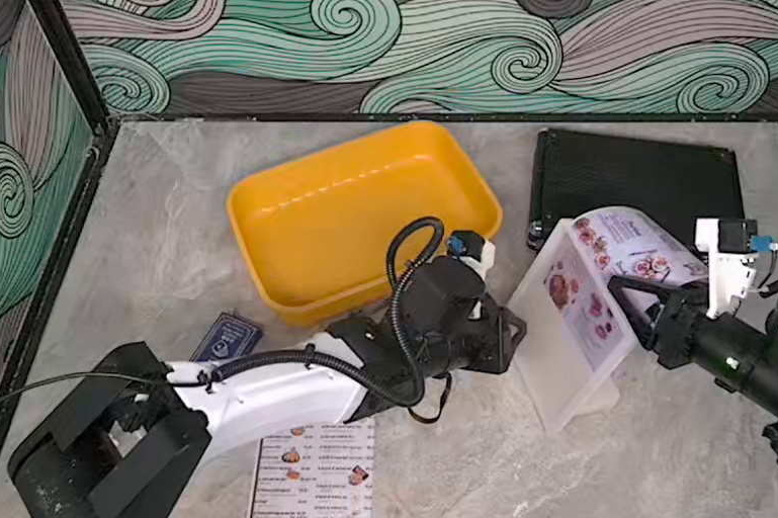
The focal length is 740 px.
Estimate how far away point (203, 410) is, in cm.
48.0
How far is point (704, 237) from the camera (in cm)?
67.8
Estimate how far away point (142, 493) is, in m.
0.439
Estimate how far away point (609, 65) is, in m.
1.211
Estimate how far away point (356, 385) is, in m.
0.598
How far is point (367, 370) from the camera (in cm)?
61.4
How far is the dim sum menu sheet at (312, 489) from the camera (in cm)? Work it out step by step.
Endpoints: (250, 489), (374, 489)
Actual span ≈ 14.4 cm
Span in pixels = 374 - 250 = 124 px
Depth = focal length · actual span / span in pixels = 740 · 14.4 / 124 = 85.9 cm
